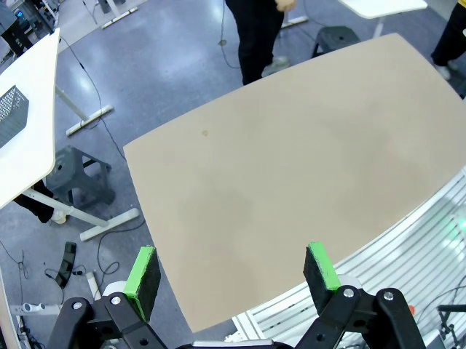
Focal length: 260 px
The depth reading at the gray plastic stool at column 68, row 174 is 55.5 inches.
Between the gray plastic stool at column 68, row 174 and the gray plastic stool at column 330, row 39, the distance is 73.7 inches.
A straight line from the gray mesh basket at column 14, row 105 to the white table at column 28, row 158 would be 12.3 inches long.
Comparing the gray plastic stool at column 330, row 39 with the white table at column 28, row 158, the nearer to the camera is the white table.
